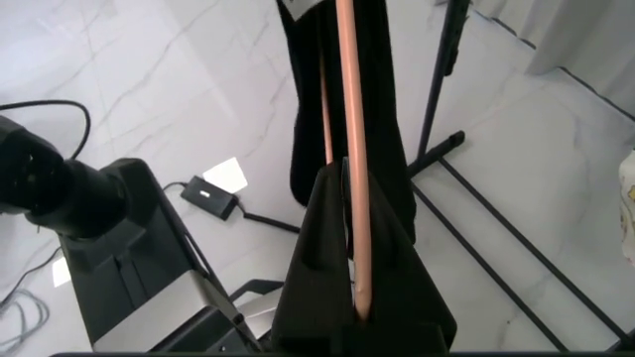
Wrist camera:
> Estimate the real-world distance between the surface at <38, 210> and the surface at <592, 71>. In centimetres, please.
About 155.1 cm
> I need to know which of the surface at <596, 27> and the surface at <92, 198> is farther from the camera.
The surface at <596, 27>
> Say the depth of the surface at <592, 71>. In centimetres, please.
About 111.1 cm
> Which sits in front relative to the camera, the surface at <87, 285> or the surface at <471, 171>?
The surface at <87, 285>
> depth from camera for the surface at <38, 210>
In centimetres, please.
About 34.4 cm
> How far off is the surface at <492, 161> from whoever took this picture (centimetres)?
About 111.0 cm
